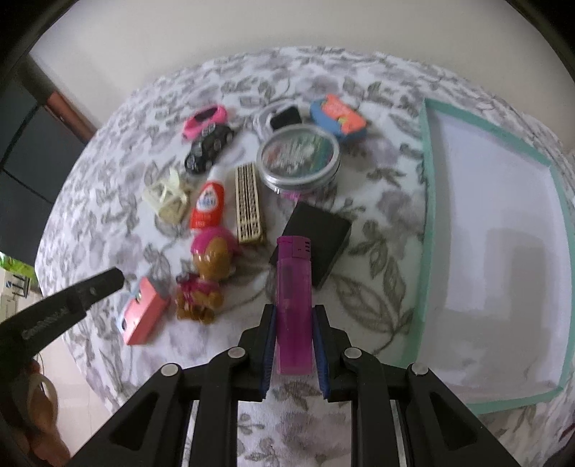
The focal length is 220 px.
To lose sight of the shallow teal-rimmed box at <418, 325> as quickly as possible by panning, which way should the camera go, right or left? left
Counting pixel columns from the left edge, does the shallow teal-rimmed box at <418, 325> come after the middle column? yes
